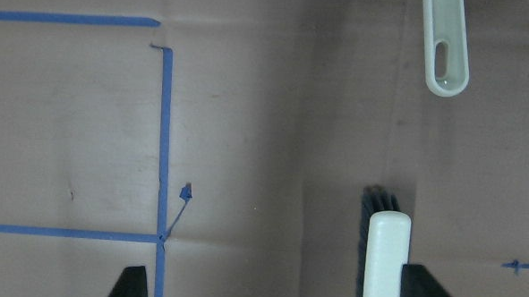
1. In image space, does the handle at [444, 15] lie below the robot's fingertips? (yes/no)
No
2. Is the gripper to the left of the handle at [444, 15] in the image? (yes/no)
Yes
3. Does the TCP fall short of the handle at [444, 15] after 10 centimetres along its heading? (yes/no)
Yes
